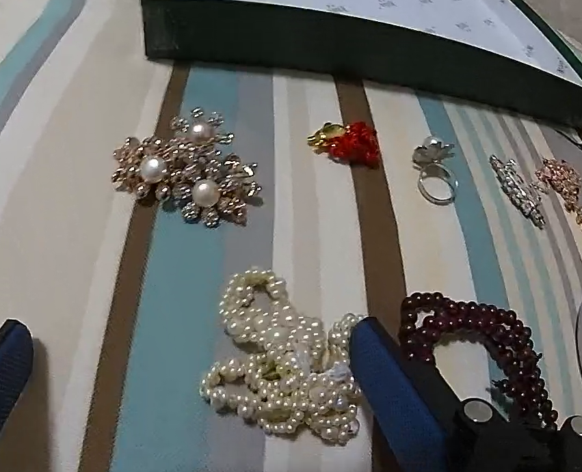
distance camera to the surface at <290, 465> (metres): 0.11
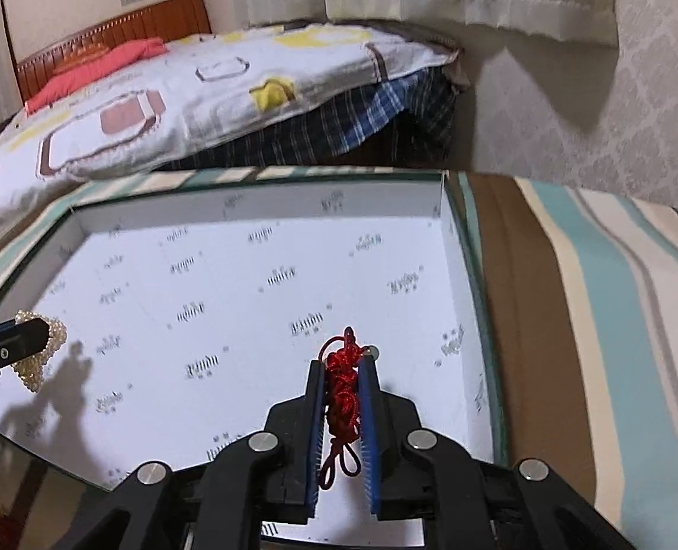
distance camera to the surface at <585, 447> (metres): 0.12
